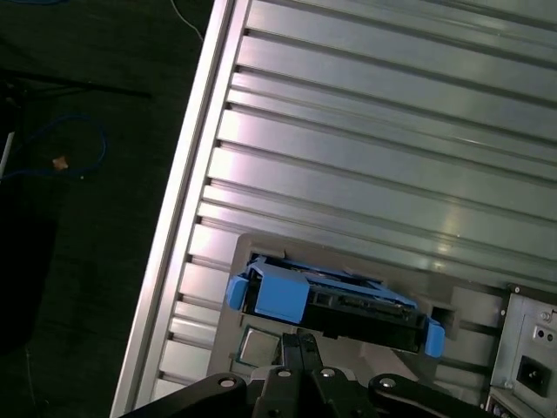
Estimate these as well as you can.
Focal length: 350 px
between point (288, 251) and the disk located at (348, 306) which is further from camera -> point (288, 251)
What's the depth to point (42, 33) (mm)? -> roughly 1207 millimetres
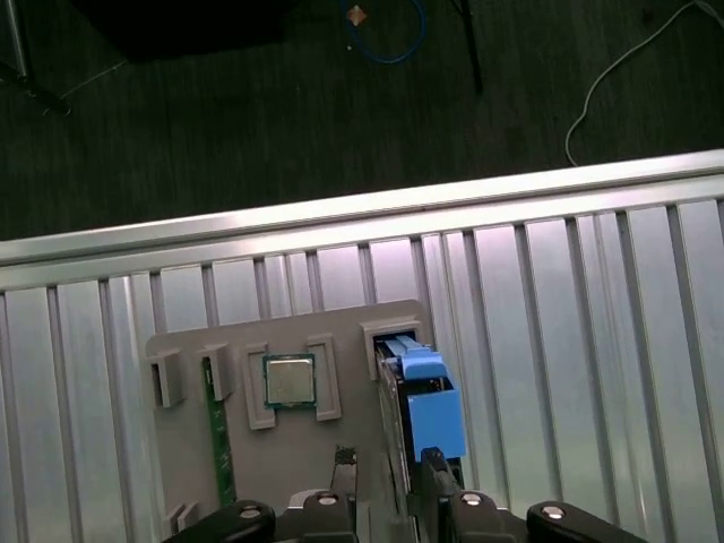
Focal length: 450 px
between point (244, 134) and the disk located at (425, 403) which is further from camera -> point (244, 134)
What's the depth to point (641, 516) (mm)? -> roughly 326 millimetres
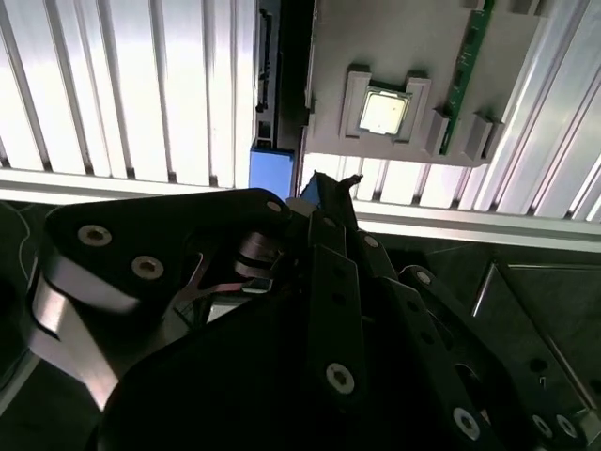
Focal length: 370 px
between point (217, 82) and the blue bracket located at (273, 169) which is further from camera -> point (217, 82)
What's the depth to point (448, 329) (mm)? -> roughly 105 millimetres
